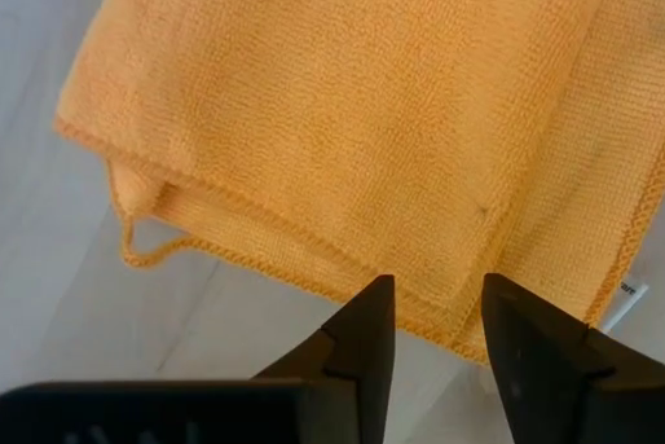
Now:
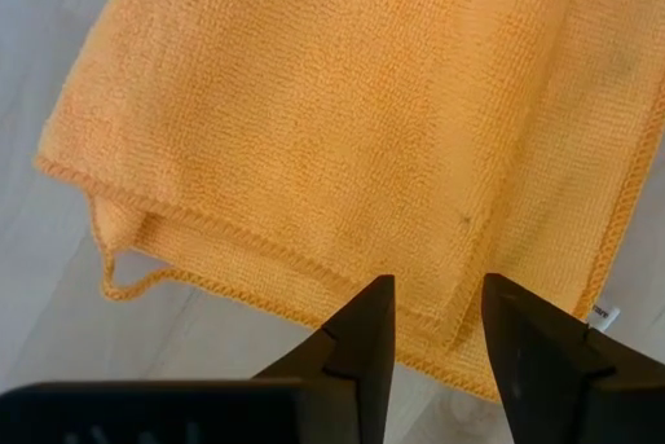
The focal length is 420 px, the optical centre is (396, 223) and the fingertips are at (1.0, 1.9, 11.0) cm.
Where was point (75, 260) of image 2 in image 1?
[103, 231]
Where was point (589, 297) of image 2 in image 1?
[617, 273]
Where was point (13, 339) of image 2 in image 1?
[41, 311]
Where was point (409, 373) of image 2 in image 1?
[429, 347]
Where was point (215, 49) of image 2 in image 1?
[235, 15]
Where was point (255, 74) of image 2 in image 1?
[275, 43]
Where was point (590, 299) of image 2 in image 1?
[619, 274]
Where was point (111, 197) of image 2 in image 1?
[125, 162]
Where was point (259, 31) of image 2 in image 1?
out of view
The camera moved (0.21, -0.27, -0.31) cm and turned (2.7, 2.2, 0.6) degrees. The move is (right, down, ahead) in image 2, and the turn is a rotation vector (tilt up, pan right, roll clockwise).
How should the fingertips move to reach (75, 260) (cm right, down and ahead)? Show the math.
In image 1: (103, 231)
Lens distortion: small
With the camera's turn undone = (103, 231) rotated by (-2.7, -2.2, -0.6) degrees = (78, 255)
Disparity in y = 255 − 260 = -5 px, too small to triangulate
Estimated depth ≈ 15.7 cm
Right of the camera ≈ -12.2 cm
Down from the camera ≈ 1.4 cm
From the fingertips = (right, down, depth) − fingertips = (-12.2, 1.4, 15.7) − (1.0, 1.9, 11.0) = (-13.2, -0.5, 4.7) cm
Would closing now pinch that exact spot? no
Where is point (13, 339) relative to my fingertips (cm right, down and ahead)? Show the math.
In image 1: (41, 311)
Lens distortion: small
With the camera's turn undone = (41, 311) rotated by (-2.7, -2.2, -0.6) degrees = (9, 339)
Disparity in x = 9 − 13 = -4 px, too small to triangulate
Estimated depth ≈ 16.3 cm
Right of the camera ≈ -15.1 cm
Down from the camera ≈ 4.6 cm
From the fingertips = (right, down, depth) − fingertips = (-15.1, 4.6, 16.3) − (1.0, 1.9, 11.0) = (-16.1, 2.7, 5.3) cm
Would closing now pinch that exact spot? no
